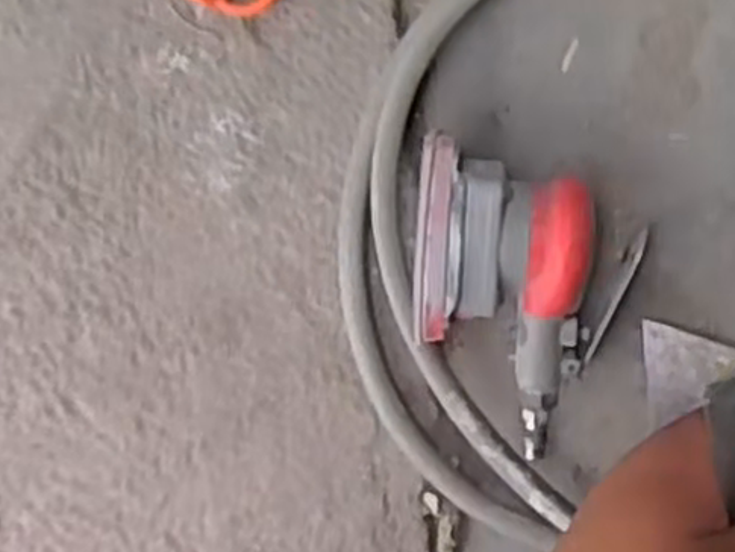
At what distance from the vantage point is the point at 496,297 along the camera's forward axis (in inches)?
20.53

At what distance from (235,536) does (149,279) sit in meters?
0.150

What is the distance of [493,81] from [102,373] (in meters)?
0.275

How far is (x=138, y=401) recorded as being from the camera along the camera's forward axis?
0.643m

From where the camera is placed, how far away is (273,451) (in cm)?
62.3

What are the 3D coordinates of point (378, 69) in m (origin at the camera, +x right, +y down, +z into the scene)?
(0.007, -0.115, 0.593)

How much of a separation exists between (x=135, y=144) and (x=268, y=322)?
12.6cm

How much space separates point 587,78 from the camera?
56.2 centimetres

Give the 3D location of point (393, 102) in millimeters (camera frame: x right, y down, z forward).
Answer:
(14, -92, 568)

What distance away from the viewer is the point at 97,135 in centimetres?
64.2

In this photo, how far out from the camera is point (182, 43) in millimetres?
621

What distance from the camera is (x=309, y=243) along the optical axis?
61.0 cm

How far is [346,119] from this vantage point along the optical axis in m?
0.600

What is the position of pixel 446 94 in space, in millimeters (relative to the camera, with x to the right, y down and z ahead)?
(44, -100, 586)

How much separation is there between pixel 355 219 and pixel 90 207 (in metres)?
0.158

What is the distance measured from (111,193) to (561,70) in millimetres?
264

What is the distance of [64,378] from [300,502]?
0.501ft

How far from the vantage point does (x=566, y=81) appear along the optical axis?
567 mm
